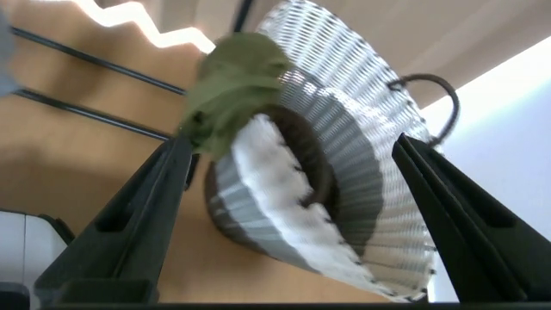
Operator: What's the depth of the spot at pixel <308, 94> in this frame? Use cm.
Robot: 70.2
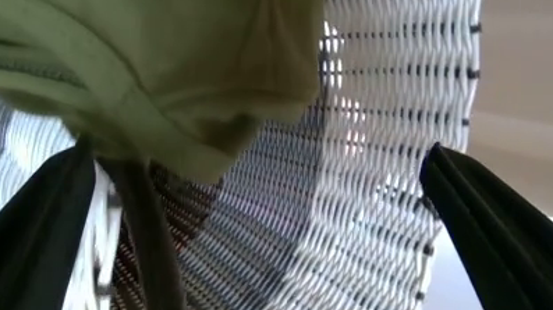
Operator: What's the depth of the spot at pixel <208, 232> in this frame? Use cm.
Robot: 60.3
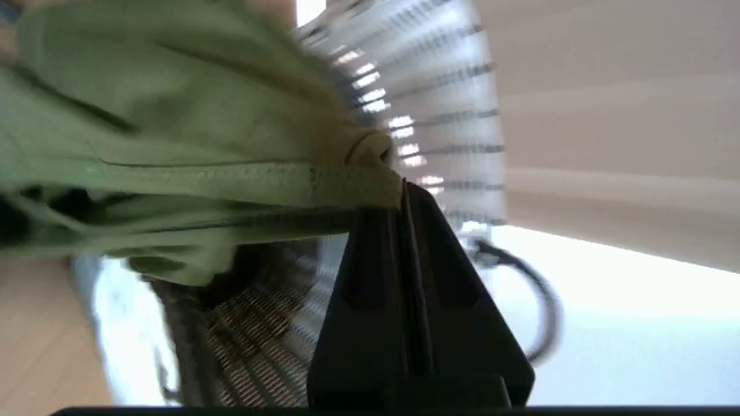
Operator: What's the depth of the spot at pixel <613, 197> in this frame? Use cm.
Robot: 70.2
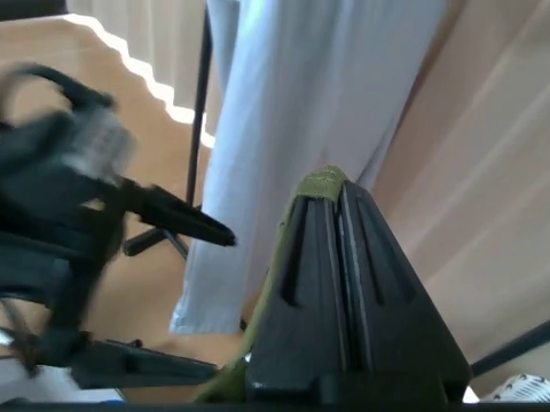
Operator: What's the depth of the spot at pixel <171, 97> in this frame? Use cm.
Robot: 128.3
